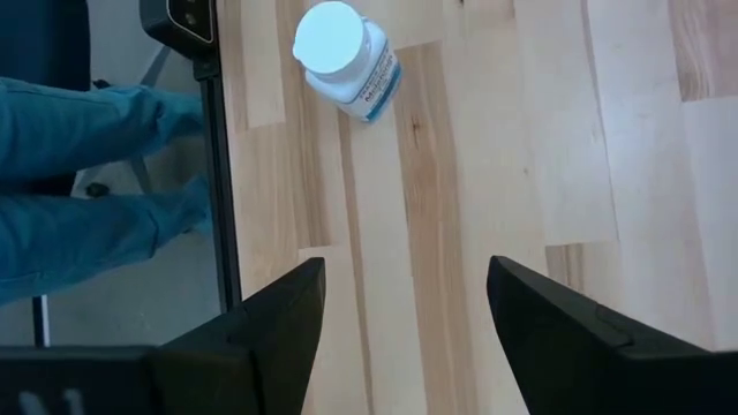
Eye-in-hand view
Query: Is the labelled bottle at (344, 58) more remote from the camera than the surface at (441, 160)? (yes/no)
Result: no
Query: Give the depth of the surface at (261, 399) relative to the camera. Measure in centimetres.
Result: About 6.0 cm.
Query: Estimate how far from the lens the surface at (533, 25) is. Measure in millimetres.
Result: Roughly 250 mm from the viewpoint.
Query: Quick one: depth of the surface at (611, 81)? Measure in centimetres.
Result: 23.7 cm or so.
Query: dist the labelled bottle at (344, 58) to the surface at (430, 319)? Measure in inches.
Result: Straight line: 7.1 in.
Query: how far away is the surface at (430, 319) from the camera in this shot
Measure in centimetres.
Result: That's 26.5 cm.
